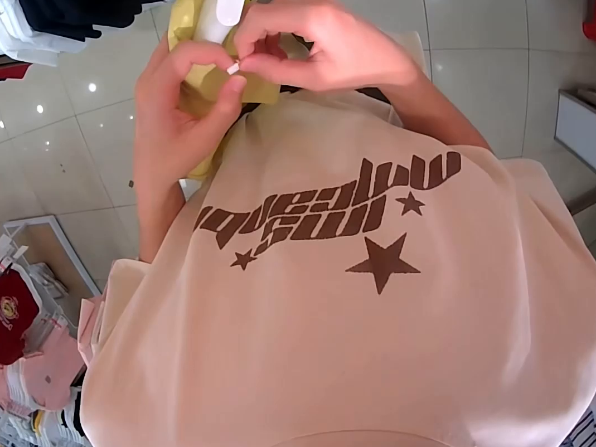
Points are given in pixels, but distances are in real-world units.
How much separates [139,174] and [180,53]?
0.398 feet

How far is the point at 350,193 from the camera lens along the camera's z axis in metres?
0.280

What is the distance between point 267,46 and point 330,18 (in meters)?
0.084

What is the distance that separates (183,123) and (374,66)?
15.8 centimetres

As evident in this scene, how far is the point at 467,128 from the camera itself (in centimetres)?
35.6

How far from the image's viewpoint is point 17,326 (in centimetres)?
131.0

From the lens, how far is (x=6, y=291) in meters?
1.284

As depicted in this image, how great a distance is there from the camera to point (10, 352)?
48.19 inches

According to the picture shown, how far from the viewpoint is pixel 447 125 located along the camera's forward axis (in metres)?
0.322

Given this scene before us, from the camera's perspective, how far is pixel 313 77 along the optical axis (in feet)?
0.805

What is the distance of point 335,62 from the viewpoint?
0.238 metres

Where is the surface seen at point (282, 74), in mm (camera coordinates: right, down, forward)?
(-9, -114, 245)

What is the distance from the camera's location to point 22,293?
4.498ft

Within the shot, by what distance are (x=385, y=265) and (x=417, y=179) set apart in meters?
0.087

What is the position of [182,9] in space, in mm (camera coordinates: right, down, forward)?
(-86, -169, 220)

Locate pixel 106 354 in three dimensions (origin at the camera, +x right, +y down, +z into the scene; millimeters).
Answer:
(-158, 118, 245)
